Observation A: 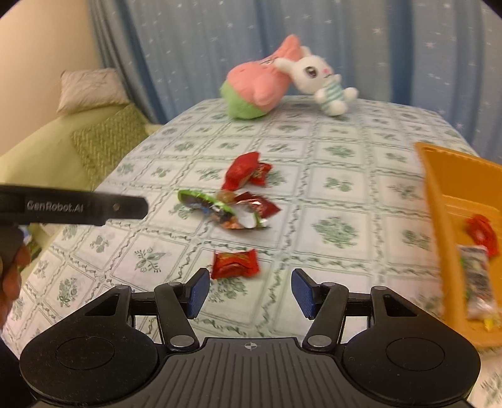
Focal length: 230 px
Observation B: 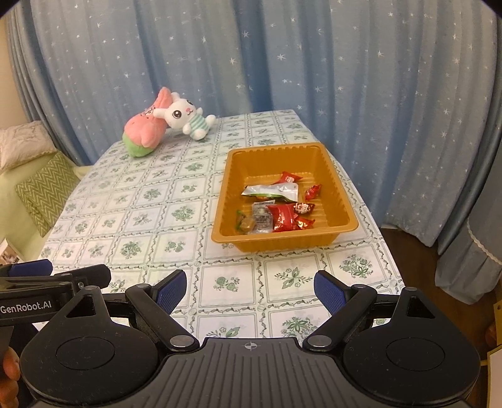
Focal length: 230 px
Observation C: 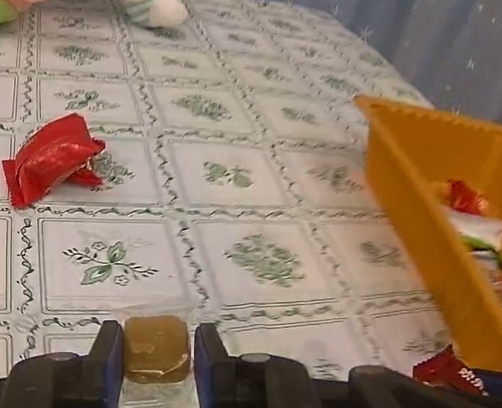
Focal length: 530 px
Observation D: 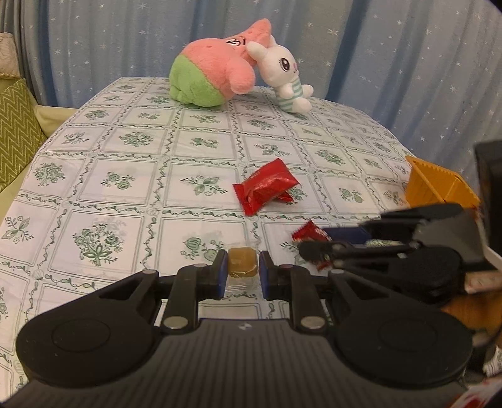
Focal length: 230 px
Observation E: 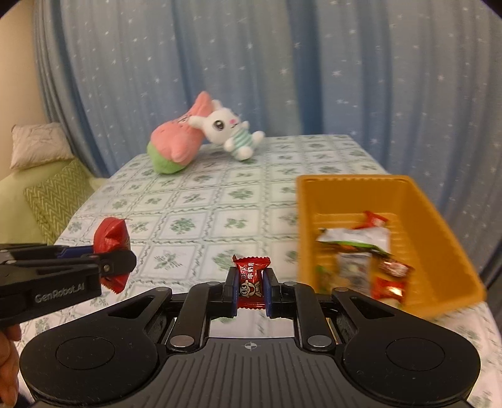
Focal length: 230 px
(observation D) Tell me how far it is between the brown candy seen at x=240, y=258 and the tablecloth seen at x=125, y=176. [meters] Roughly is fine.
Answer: 0.18
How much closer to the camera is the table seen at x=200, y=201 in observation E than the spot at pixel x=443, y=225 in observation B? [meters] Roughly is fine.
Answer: 0.51
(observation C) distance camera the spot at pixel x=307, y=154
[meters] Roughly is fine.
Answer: 0.46
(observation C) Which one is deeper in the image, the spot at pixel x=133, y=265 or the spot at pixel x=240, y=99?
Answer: spot at pixel x=240, y=99
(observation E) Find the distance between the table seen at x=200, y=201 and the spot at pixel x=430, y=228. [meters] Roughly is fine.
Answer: 0.42
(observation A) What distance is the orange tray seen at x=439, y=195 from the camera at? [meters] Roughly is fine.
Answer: 0.18
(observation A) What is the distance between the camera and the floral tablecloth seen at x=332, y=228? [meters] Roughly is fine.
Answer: 0.25
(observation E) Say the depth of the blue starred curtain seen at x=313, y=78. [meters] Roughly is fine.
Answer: 0.70
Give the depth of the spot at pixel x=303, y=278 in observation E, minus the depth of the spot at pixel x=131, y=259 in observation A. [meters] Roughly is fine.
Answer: -0.04
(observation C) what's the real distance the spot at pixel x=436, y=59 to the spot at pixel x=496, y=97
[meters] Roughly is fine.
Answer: 0.15
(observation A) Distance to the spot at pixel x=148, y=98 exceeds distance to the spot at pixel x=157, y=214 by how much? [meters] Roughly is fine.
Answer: 0.85
